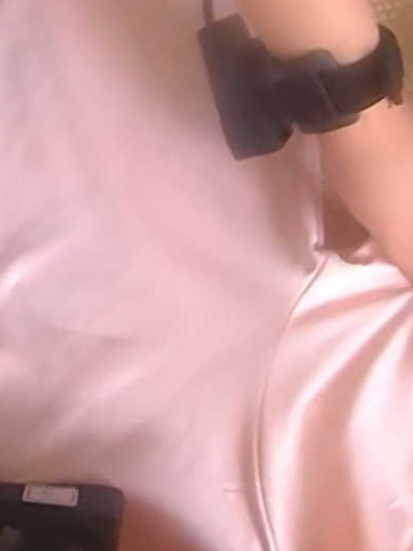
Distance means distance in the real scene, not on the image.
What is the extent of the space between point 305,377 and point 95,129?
169 millimetres

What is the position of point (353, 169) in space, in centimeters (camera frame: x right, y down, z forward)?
(6.5, -4.8, 31.2)

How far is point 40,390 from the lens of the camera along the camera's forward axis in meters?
0.359

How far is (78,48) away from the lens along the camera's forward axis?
0.386m

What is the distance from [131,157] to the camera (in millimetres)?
372

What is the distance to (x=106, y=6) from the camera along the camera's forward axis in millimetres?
396

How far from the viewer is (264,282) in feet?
1.205

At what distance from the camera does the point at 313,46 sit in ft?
0.909

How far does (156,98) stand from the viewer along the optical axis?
0.383 meters

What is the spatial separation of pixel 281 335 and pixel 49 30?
0.219 metres

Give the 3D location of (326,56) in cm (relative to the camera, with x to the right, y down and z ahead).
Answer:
(5.0, -9.0, 27.9)

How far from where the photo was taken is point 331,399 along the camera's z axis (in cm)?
35.9

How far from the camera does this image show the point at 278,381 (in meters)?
0.359

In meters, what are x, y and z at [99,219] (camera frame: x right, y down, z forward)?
(-0.058, -0.030, 0.367)

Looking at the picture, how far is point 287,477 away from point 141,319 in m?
0.100

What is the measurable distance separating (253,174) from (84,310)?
116 mm
